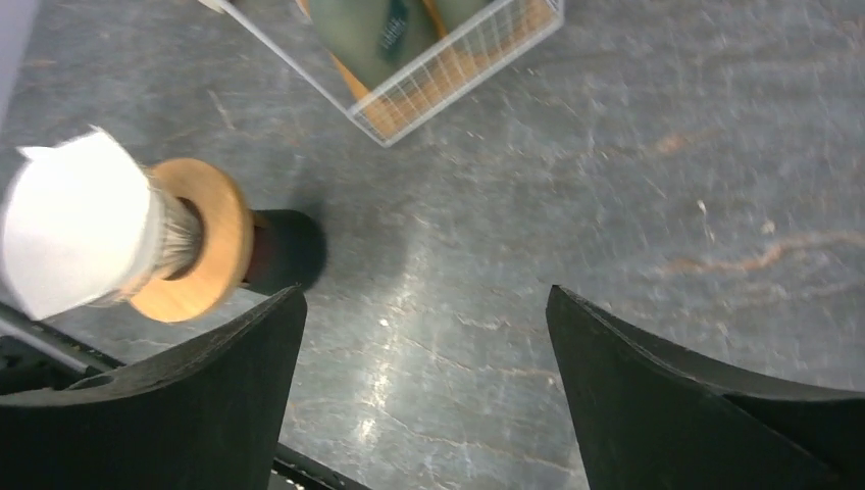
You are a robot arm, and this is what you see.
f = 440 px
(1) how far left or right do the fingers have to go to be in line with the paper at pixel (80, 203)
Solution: left by 7.5 inches
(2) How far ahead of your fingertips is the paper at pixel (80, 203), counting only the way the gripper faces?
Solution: roughly 3.6 inches
